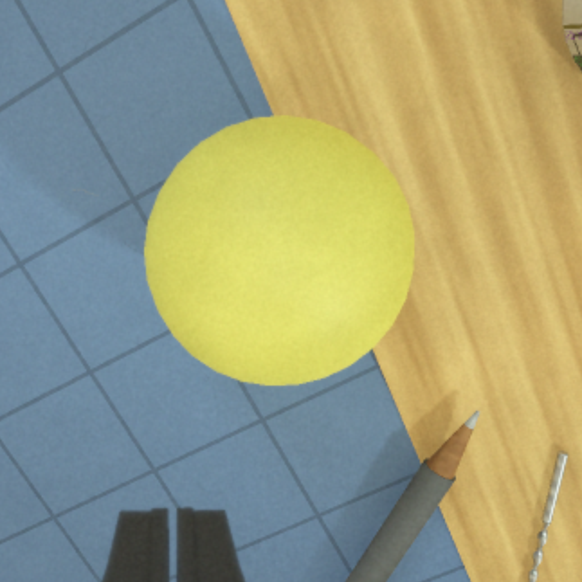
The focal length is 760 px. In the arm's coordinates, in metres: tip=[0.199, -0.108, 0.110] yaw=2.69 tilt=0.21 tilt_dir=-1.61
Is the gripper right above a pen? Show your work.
Pen: pixel (397, 536)
Where the gripper would land: (200, 328)
Error right in the picture ≈ 0.062 m
Error up in the picture ≈ -0.088 m
Picture right, in the arm's axes = (cos(yaw), sin(yaw)) = (cos(2.69), sin(2.69)) = (-0.900, 0.436)
Picture up, in the arm's axes = (-sin(yaw), cos(yaw)) = (-0.436, -0.900)
Move = error right * picture right + error up * picture up = 0.062 * (-0.900, 0.436) + (-0.088) * (-0.436, -0.900) = (-0.017, 0.106) m
Target = tip + move = (0.199, -0.108) + (-0.017, 0.106) = (0.182, -0.002) m
Distance to move = sqrt((-0.017)^2 + 0.106^2) = 0.107 m
Lined up (within 0.02 m)? 0.107 >= 0.02, so no
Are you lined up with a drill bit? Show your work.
Drill bit: pixel (546, 519)
Where the gripper would land: (200, 328)
Error right in the picture ≈ 0.110 m
Error up in the picture ≈ -0.085 m
Picture right, in the arm's axes = (cos(yaw), sin(yaw)) = (cos(2.69), sin(2.69)) = (-0.900, 0.436)
Picture up, in the arm's axes = (-sin(yaw), cos(yaw)) = (-0.436, -0.900)
Move = error right * picture right + error up * picture up = 0.110 * (-0.900, 0.436) + (-0.085) * (-0.436, -0.900) = (-0.062, 0.124) m
Target = tip + move = (0.199, -0.108) + (-0.062, 0.124) = (0.137, 0.016) m
Distance to move = sqrt((-0.062)^2 + 0.124^2) = 0.139 m
Lined up (within 0.02 m)? 0.139 >= 0.02, so no
